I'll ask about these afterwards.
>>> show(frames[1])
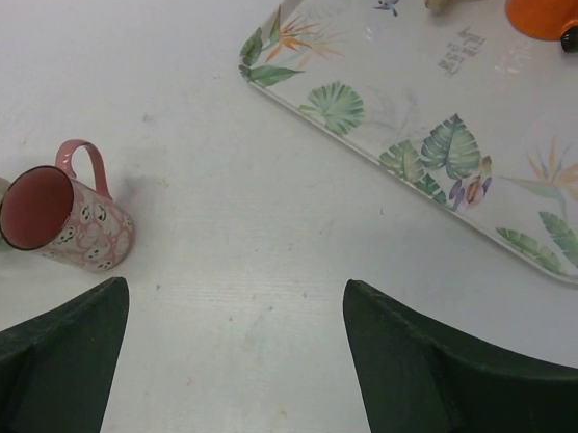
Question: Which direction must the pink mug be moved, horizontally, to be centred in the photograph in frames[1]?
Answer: Right

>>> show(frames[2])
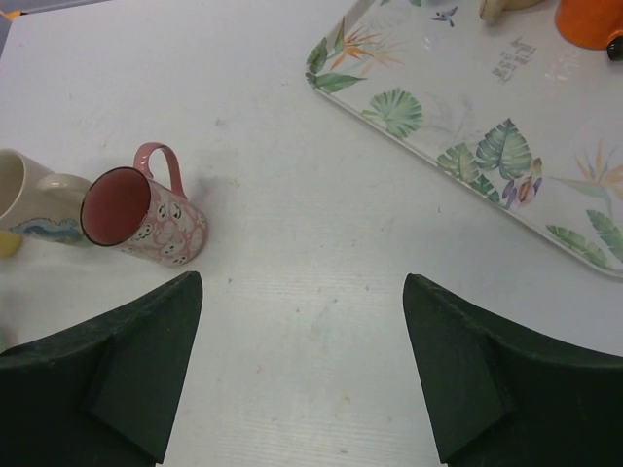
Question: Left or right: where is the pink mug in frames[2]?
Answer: Left

